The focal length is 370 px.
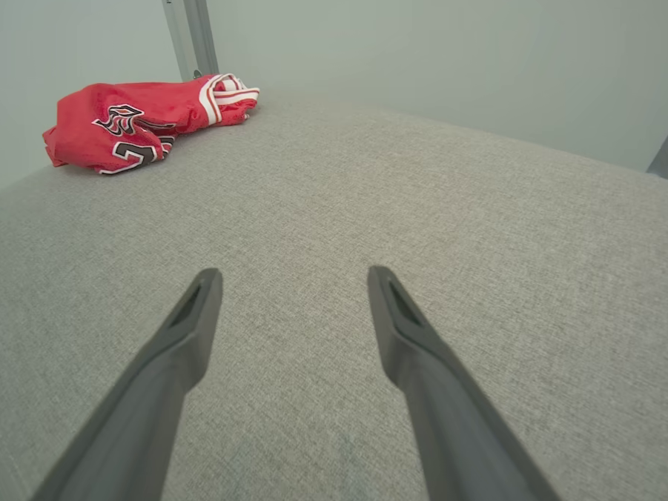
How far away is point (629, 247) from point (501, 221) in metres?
0.077

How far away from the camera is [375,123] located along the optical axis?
42.0 centimetres

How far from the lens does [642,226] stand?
0.281 meters

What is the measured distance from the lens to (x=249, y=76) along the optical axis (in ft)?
3.040

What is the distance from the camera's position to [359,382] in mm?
190

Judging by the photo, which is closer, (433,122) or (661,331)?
(661,331)

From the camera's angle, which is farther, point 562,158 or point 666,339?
point 562,158

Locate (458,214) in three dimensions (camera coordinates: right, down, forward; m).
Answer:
(0.090, -0.026, 0.285)

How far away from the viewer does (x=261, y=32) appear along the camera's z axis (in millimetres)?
834

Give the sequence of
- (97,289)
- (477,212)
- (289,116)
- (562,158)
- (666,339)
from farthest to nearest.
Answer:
(289,116), (562,158), (477,212), (97,289), (666,339)

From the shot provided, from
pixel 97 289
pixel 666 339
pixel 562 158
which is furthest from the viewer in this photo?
pixel 562 158

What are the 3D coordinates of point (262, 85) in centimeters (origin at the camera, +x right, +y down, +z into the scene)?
(-18.4, -42.4, 92.1)

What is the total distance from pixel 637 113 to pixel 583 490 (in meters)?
0.601

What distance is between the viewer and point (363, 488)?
15.9 cm

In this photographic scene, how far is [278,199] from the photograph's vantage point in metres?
0.300

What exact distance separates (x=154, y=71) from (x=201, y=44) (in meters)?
0.174

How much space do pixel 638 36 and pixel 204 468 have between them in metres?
0.698

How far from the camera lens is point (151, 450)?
59 mm

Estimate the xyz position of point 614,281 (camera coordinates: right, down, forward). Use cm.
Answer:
(16.5, 1.9, 23.8)

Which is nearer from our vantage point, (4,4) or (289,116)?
(289,116)

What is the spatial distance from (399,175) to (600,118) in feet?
1.492

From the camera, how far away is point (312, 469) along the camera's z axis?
0.539 feet

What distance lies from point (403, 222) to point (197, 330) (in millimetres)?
215
